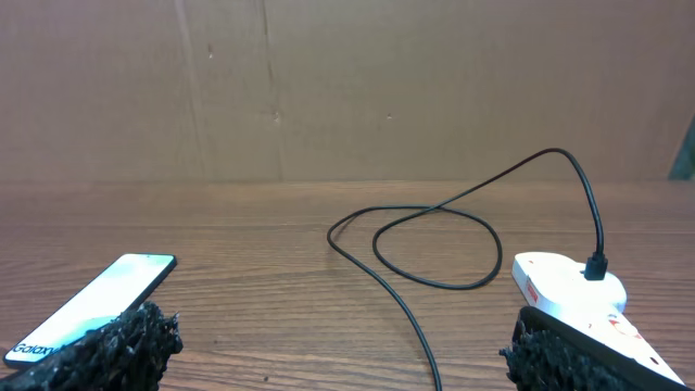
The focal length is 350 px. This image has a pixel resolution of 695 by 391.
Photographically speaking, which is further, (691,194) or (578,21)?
(691,194)

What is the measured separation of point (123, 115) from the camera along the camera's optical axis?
62.7 centimetres

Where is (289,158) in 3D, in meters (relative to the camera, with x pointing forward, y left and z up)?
(0.633, 0.099, 0.065)

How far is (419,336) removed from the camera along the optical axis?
310mm

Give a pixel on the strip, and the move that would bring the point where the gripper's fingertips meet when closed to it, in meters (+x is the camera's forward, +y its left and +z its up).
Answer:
[575, 292], offset (0.187, -0.186, -0.045)

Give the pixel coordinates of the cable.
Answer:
(377, 238)

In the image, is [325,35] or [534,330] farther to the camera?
[325,35]

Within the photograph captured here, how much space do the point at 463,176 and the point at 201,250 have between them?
440 millimetres

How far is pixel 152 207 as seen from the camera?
0.572 metres

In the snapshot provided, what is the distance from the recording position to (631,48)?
1.689 ft

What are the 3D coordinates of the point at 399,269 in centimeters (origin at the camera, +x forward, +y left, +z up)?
(40.1, -6.2, -8.6)

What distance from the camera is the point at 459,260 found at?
41.6cm

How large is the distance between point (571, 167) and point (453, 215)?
0.257m

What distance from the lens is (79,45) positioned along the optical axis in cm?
58.1

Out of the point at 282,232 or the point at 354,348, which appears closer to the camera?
the point at 354,348

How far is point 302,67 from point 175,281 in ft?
1.208

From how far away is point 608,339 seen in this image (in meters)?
0.271

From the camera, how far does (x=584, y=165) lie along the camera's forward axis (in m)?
0.593

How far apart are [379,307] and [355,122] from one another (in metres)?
0.340
